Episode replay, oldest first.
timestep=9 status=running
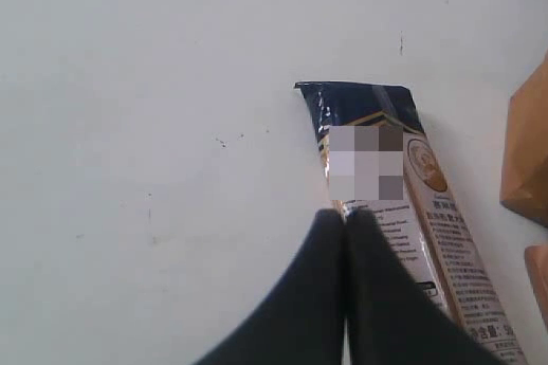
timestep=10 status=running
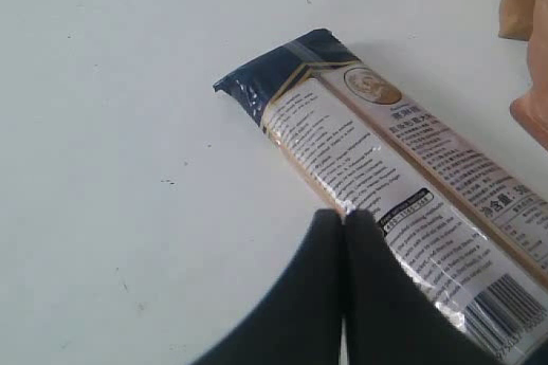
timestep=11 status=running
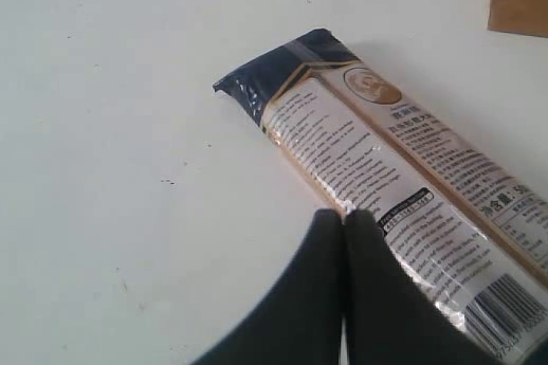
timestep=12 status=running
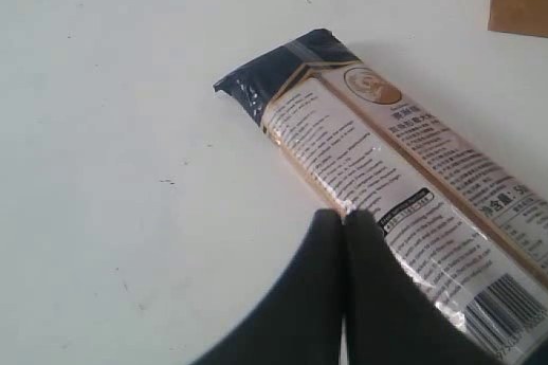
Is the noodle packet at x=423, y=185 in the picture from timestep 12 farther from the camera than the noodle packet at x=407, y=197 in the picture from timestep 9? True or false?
False
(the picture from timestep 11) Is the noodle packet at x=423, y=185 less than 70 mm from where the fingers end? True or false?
False
